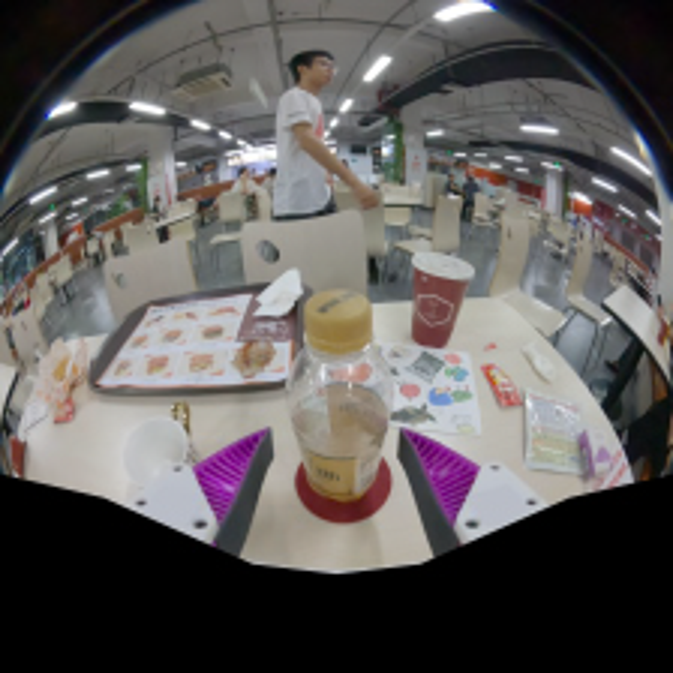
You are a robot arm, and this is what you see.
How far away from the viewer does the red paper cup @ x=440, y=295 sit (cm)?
Somewhere near 31.7 cm.
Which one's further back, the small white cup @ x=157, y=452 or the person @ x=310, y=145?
The person sits farther back.
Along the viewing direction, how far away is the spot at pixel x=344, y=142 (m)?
Roughly 5.764 m.
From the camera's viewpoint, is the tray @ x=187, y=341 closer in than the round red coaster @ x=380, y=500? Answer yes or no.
no
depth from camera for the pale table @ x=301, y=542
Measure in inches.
Its depth is about 6.5 in.
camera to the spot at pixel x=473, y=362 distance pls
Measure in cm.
About 34.6 cm.
